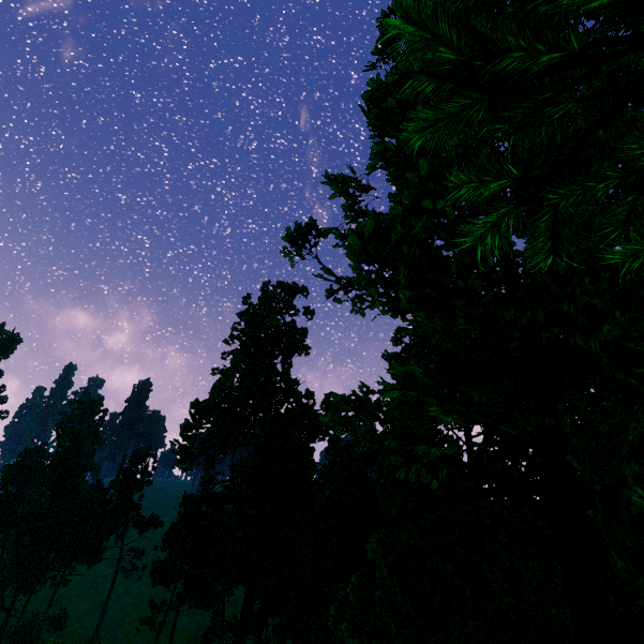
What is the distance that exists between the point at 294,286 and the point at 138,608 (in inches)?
2721

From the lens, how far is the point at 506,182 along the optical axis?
2.02 meters

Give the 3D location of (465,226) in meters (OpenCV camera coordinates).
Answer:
(0.88, -0.59, 2.12)

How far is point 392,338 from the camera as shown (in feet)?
64.7

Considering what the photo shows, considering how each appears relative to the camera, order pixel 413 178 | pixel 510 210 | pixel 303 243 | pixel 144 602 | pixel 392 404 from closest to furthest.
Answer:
pixel 510 210 → pixel 392 404 → pixel 413 178 → pixel 303 243 → pixel 144 602

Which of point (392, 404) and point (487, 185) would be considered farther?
point (392, 404)

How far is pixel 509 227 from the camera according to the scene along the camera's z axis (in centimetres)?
197

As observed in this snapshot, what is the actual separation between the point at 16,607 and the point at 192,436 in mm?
68258

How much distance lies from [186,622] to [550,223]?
285ft

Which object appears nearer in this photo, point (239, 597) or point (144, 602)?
point (144, 602)

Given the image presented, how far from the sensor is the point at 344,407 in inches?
324

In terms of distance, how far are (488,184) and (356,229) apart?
13.6 metres

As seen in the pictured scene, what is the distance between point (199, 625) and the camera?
6250cm

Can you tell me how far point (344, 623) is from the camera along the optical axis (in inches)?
434

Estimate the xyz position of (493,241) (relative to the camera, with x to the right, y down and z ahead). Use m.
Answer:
(0.99, -0.47, 2.01)

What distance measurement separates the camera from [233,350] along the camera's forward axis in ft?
156

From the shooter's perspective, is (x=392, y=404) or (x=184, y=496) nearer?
(x=392, y=404)

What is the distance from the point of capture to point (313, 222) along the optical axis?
12.5 meters

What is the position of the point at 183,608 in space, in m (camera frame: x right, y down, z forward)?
(-26.93, 55.61, 66.19)

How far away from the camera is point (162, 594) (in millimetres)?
70374

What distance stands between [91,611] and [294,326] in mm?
70369

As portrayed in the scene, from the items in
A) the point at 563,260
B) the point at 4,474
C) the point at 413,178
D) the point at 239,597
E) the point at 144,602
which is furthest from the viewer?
the point at 239,597

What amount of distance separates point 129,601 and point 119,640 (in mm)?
12373
